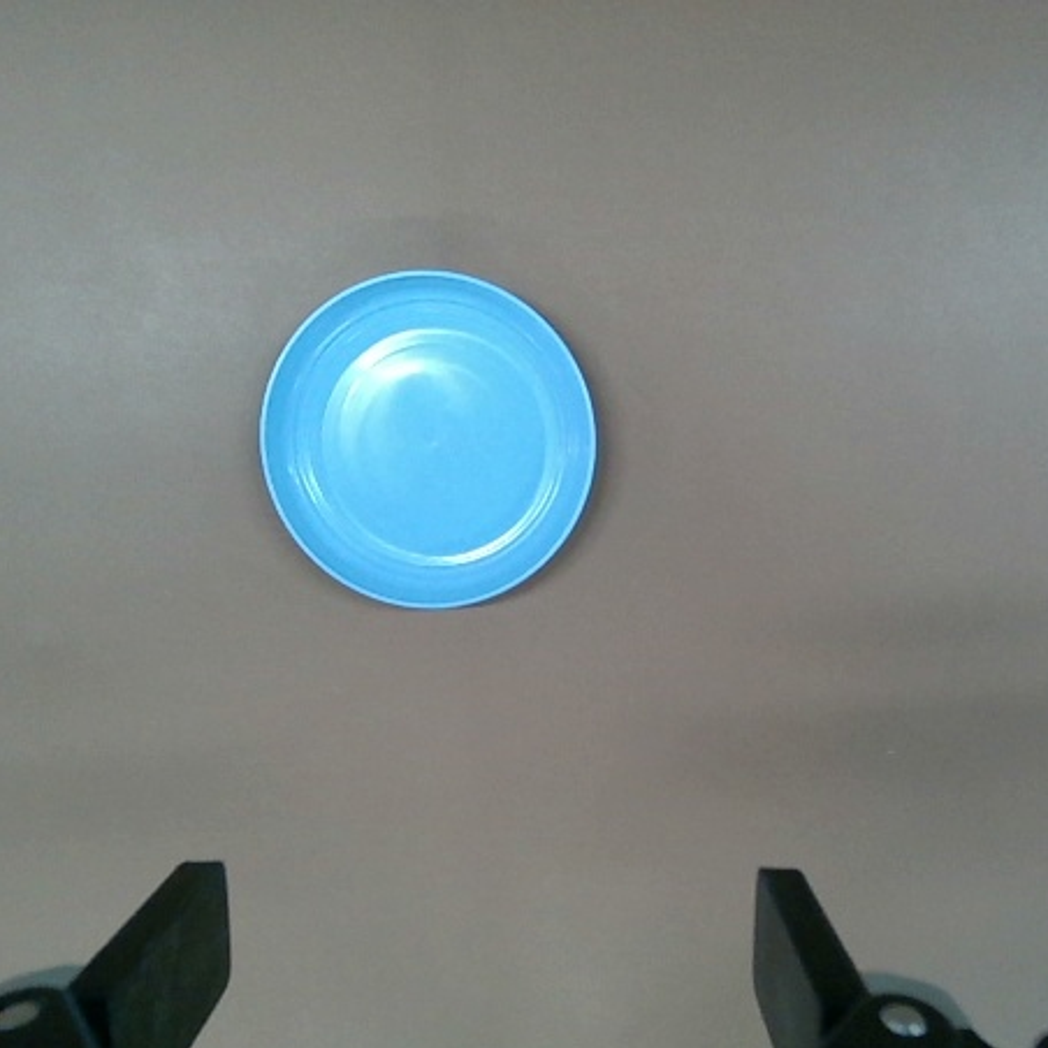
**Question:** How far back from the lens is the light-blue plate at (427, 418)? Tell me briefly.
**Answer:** Roughly 54.6cm from the viewpoint.

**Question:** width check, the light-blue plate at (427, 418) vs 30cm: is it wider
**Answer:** no

